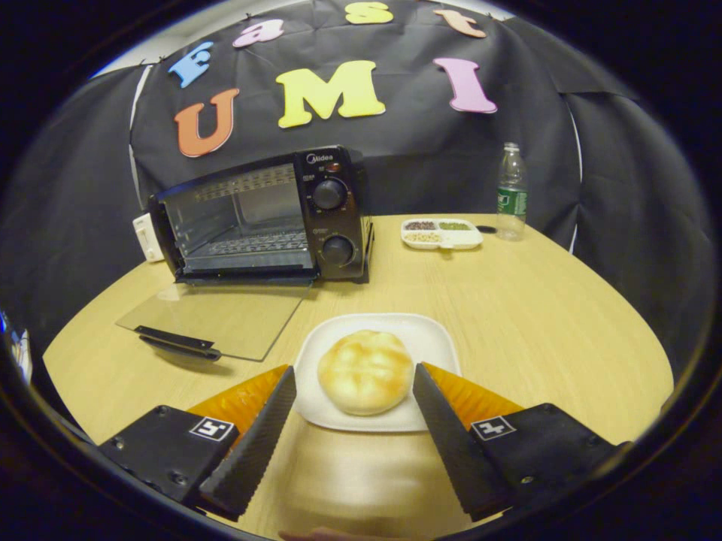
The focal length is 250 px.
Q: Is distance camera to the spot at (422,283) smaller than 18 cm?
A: no
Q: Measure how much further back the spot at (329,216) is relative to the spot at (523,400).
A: I'd say 15.2 cm.
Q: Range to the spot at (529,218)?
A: That's 67.0 cm.
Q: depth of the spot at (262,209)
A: Looks like 49.9 cm.
